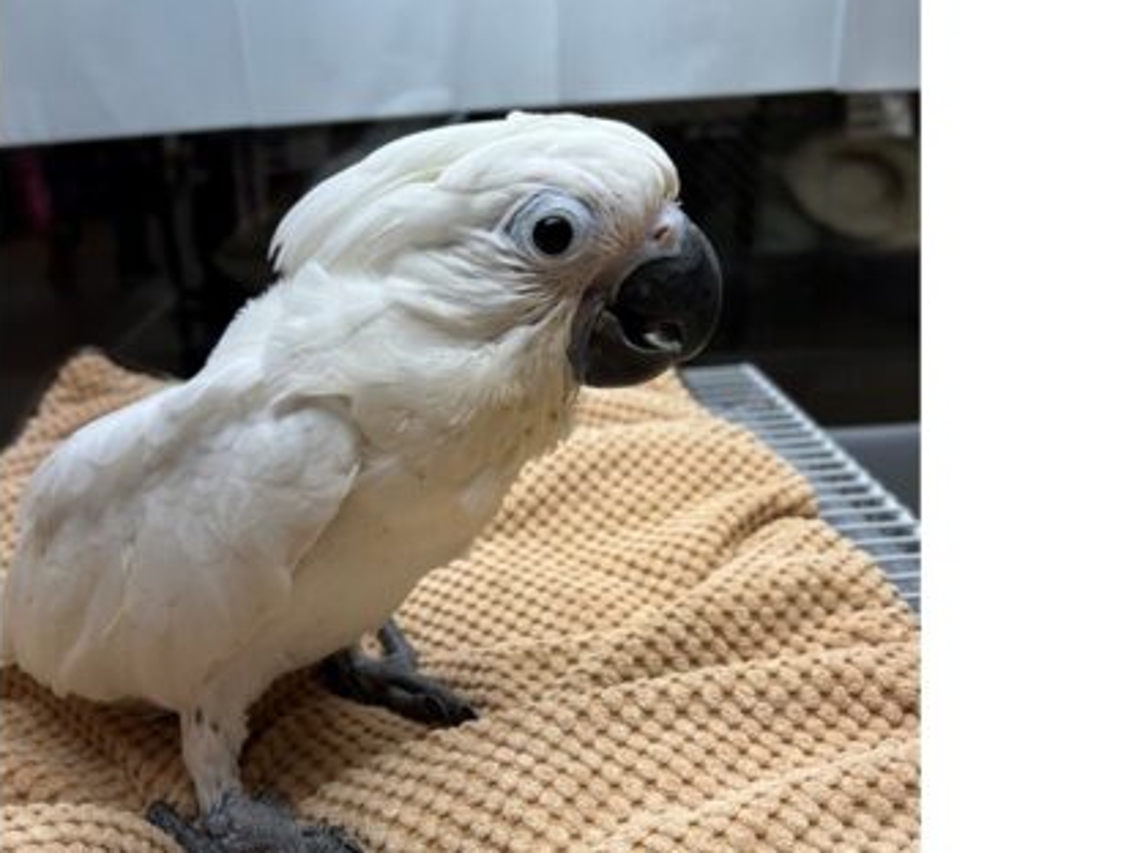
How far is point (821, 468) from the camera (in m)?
0.50
